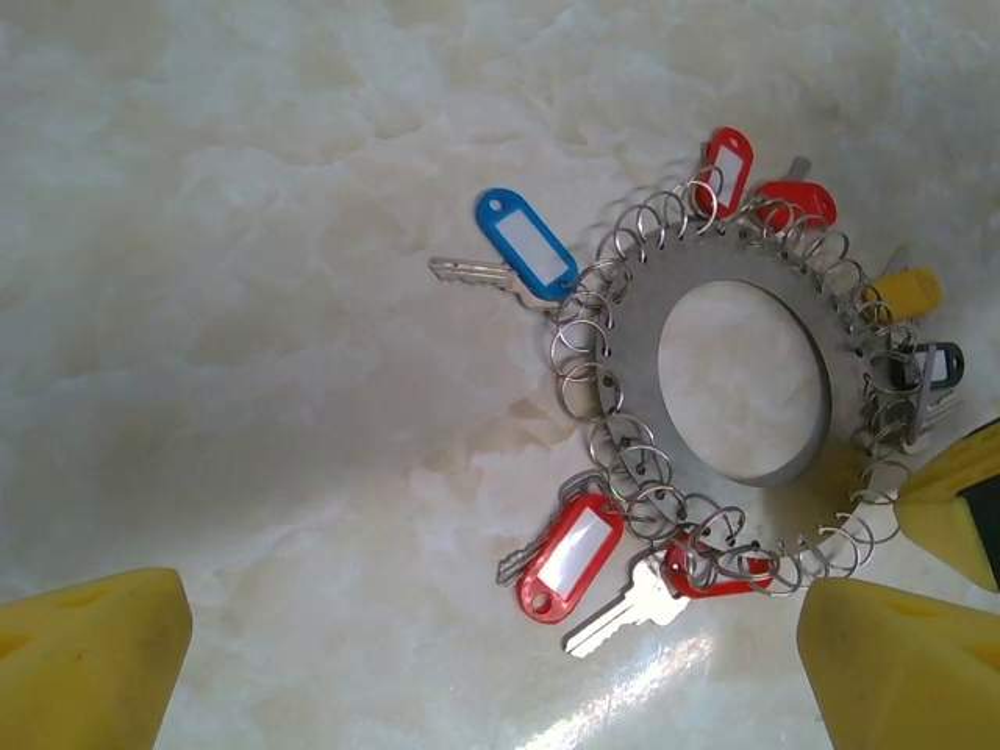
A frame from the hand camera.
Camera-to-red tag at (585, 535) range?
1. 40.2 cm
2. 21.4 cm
2. 21.4 cm
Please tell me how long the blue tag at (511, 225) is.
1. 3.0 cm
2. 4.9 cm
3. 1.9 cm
2. 4.9 cm
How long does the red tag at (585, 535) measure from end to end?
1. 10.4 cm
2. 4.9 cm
2. 4.9 cm
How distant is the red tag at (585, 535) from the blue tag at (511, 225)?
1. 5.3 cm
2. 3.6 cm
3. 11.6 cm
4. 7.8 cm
3. 11.6 cm
